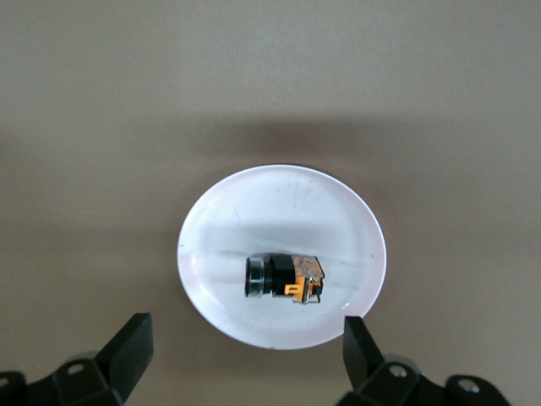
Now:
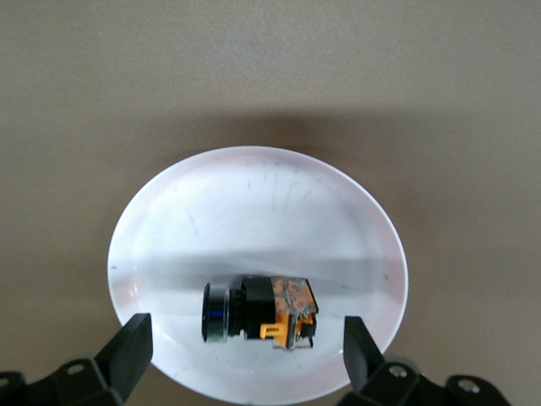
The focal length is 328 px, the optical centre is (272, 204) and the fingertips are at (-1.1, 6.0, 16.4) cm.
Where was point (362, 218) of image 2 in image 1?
[356, 215]
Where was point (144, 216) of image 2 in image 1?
[204, 210]
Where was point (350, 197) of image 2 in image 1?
[348, 200]
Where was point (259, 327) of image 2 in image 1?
[284, 287]
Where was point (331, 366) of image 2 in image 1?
[332, 320]
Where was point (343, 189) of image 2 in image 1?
[344, 194]
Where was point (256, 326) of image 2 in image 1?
[282, 285]
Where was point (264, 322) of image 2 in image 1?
[287, 283]
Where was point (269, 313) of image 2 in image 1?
[291, 277]
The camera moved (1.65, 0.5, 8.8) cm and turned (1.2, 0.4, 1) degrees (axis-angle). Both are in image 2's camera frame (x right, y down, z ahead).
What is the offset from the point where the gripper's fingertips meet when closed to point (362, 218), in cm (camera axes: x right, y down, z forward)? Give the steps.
Same point in image 1: (356, 215)
Lens distortion: small
Corrected for the turn = (356, 215) rotated by (-1.2, -0.4, -1) degrees = (354, 220)
Shift in x = 354 - 362 = -8 px, too small to triangulate
Estimated depth ~ 19.6 cm
Right of the camera = (x - centre x) * depth / focal length = (362 - 272) * 19.6 / 328 = 5.4 cm
Down from the camera = (y - centre y) * depth / focal length = (218 - 204) * 19.6 / 328 = 0.8 cm
Offset = (right, down, depth) - fingertips = (5.4, 0.8, 19.6) - (-1.1, 6.0, 16.4) = (6.5, -5.2, 3.2) cm
Between the fingers? no
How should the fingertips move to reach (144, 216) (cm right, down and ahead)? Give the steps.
Same point in image 1: (204, 210)
Lens distortion: small
Corrected for the turn = (204, 210) rotated by (-1.2, -0.4, -1) degrees = (202, 218)
Shift in x = 202 - 144 = 58 px
Pixels from centre = 202 - 272 = -70 px
Depth = (focal length * move right - pixels from centre * move ahead) / shift = (328 * 1.65 - (-70) * 8.8) / 58 = (541.2 - (-616)) / 58 = 1157.2 / 58 = 20.0 cm
Right of the camera = (x - centre x) * depth / focal length = (144 - 272) * 20.0 / 328 = -7.8 cm
Down from the camera = (y - centre y) * depth / focal length = (216 - 204) * 20.0 / 328 = 0.7 cm
Offset = (right, down, depth) - fingertips = (-7.8, 0.7, 20.0) - (-1.1, 6.0, 16.4) = (-6.7, -5.3, 3.6) cm
Between the fingers? no
